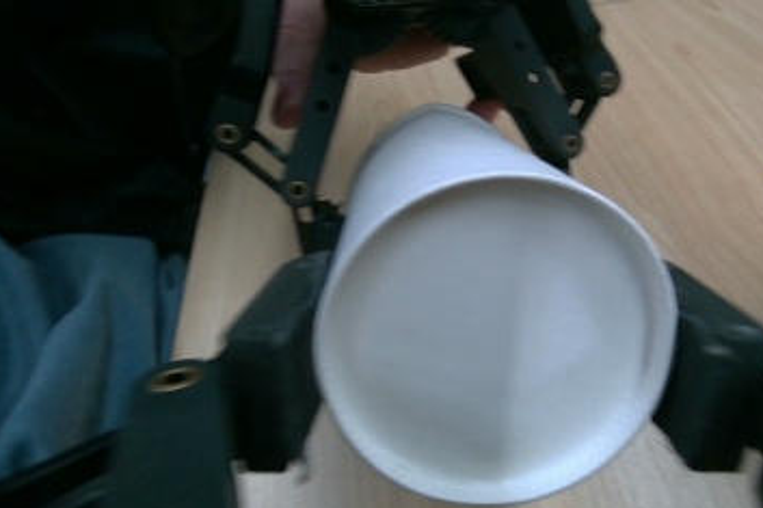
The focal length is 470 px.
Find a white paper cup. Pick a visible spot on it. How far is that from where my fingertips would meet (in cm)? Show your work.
Where the fingertips would meet: at (472, 286), depth ~ 11.2 cm
White paper cup: at (496, 318), depth ~ 7.1 cm
Forward = object depth - fingertip depth = 7.1 - 11.2 = -4.1 cm
Right of the fingertips ~ 0.0 cm
Down from the fingertips ~ 0.3 cm
Distance = sqrt(forward**2 + right**2 + down**2) = sqrt((-4.1)**2 + 0.0**2 + 0.3**2) = 4.1 cm
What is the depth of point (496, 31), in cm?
13.3
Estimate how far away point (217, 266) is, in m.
0.268
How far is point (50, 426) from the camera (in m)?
0.162
